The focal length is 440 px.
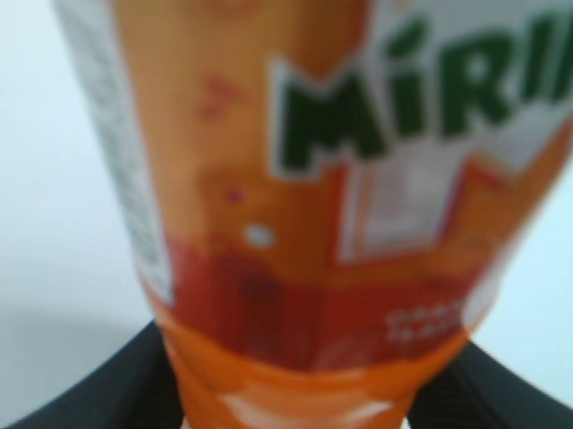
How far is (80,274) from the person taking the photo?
7.10 inches

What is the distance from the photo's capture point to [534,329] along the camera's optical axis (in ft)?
0.55

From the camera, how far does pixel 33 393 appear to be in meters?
0.14

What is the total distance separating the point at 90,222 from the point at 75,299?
0.04 metres

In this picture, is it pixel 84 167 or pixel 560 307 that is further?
pixel 84 167

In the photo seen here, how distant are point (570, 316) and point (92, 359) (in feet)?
0.58

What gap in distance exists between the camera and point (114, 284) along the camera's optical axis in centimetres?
17.7

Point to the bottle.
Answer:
(314, 205)

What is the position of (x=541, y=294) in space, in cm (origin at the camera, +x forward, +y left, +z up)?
(17.8, -10.2, -3.8)

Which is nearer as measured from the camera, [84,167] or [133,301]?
[133,301]

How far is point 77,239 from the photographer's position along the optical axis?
0.19 m

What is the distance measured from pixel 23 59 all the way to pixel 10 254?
0.19 metres

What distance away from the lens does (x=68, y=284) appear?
0.18m

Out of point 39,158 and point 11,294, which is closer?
point 11,294

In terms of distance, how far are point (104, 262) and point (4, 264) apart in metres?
0.04

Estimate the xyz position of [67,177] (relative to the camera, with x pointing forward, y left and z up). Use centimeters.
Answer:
(22.4, 11.0, 1.1)

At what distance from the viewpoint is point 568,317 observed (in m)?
0.17

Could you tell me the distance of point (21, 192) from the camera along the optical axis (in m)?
0.22
